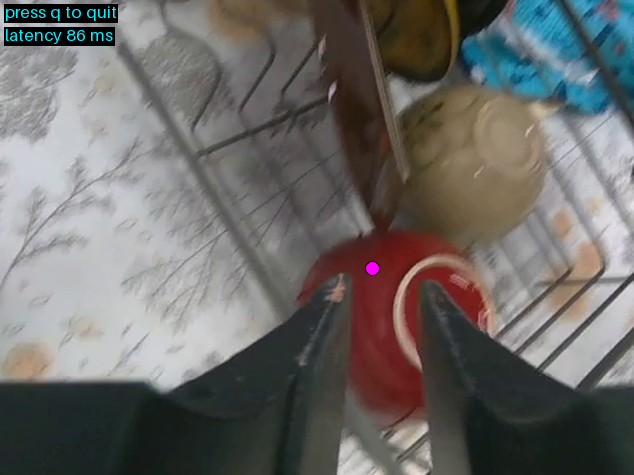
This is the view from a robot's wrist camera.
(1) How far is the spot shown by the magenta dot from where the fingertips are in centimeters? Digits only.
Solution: 12.4
